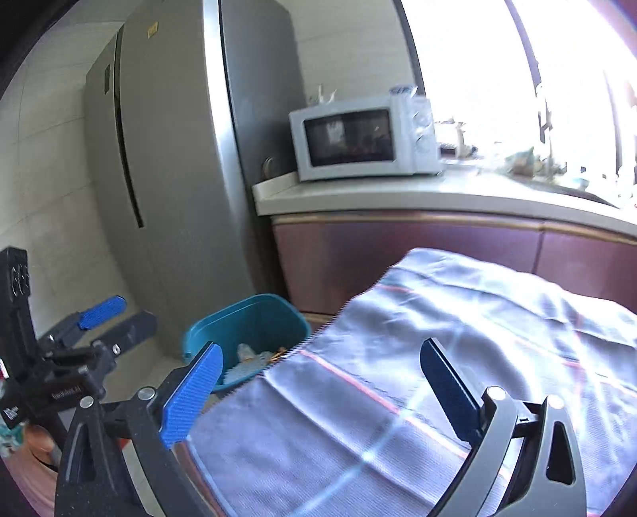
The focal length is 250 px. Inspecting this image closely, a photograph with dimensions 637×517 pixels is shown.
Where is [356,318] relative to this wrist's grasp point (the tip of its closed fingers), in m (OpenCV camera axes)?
(0.041, 0.013, 0.150)

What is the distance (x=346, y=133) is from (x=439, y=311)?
2.010 feet

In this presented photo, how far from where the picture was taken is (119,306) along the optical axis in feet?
0.621

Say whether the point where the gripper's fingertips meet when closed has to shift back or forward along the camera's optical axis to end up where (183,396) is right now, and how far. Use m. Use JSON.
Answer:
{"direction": "back", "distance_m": 0.058}

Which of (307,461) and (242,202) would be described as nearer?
(307,461)

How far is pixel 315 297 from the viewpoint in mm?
730

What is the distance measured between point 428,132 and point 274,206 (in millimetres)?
493

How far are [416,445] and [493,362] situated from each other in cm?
11.3

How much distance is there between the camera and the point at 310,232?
62.3 centimetres

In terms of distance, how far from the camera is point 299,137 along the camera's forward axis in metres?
0.693

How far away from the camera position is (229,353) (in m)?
0.456

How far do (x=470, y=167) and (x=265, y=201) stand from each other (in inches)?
25.04

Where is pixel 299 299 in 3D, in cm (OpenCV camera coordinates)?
(-6.3, 7.4, 75.6)

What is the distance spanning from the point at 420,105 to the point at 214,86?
55.5 centimetres

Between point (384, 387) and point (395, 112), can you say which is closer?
point (384, 387)

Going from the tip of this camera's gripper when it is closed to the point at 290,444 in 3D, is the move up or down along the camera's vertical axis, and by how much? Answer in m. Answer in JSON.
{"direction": "down", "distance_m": 0.097}

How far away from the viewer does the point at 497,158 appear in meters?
0.737

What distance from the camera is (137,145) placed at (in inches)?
21.47

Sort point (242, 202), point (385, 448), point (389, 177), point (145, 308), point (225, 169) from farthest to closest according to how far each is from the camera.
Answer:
point (145, 308) > point (389, 177) > point (242, 202) > point (225, 169) > point (385, 448)

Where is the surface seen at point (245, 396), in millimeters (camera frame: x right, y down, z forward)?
(-71, 114, 203)

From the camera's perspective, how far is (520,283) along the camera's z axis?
0.260 meters

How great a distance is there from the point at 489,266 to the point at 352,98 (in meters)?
0.944

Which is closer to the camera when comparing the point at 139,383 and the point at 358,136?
the point at 358,136

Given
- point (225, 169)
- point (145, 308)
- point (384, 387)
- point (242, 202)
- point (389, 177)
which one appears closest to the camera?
point (384, 387)

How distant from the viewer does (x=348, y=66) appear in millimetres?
774

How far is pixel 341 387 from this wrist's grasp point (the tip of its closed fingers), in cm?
9.4

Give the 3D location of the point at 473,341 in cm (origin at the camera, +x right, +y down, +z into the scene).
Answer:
(15.6, 6.7, 20.7)
